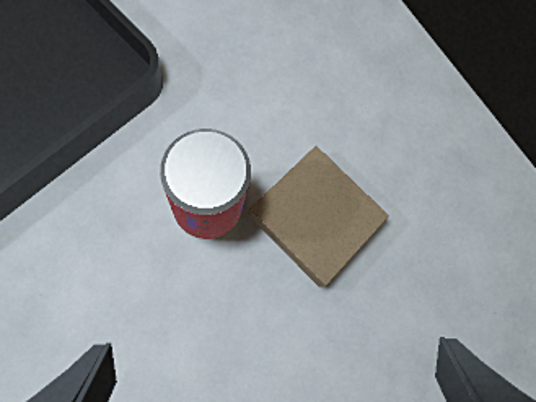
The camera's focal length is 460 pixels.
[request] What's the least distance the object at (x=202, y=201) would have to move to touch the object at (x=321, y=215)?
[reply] 0.6 centimetres
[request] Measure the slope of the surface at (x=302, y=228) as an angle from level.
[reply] 0°
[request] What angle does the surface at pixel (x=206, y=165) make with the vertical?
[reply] 90°
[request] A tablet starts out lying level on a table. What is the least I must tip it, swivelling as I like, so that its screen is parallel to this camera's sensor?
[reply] 15°
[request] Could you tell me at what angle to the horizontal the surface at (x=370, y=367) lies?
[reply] 0°
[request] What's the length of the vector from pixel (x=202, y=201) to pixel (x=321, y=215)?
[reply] 14.4 centimetres
